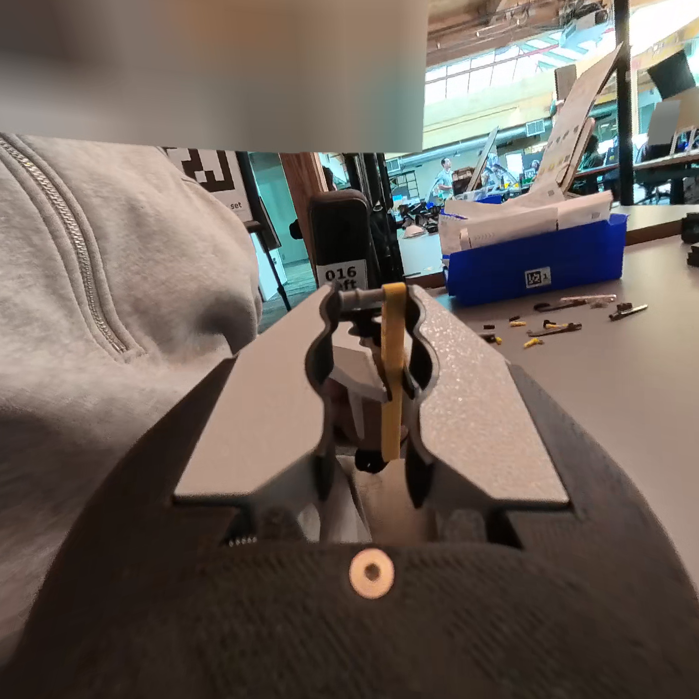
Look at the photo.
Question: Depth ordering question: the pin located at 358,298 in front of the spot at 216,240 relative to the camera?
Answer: Yes

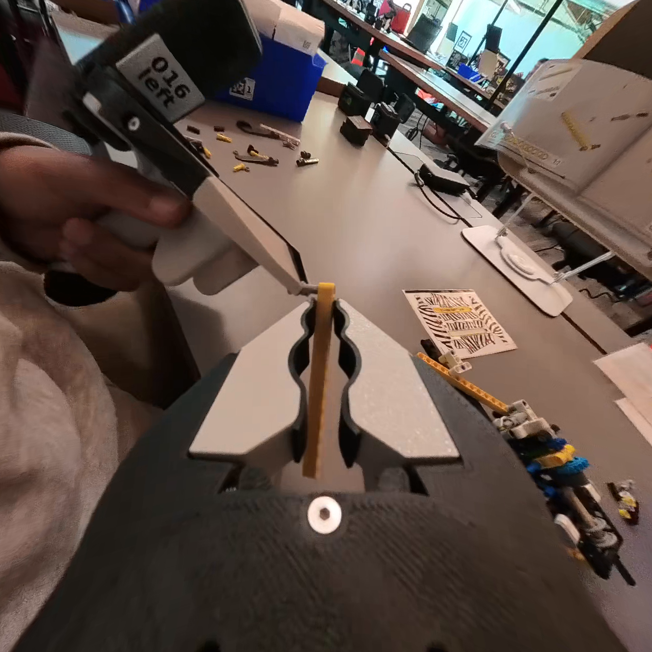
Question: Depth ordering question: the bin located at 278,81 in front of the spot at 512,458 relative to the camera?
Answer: No

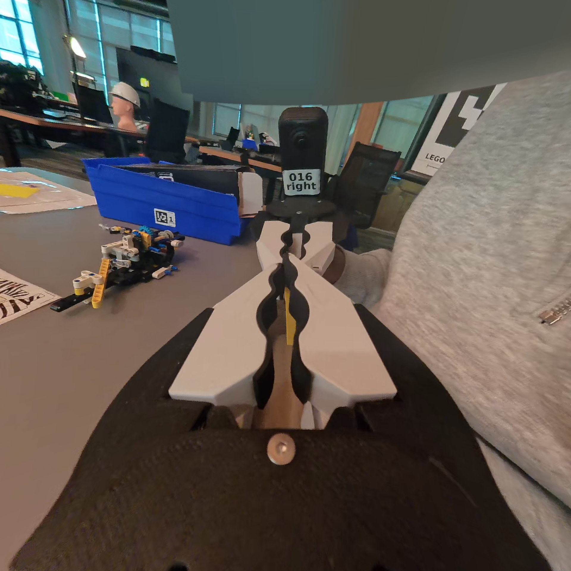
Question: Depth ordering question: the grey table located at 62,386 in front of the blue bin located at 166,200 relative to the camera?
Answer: Yes

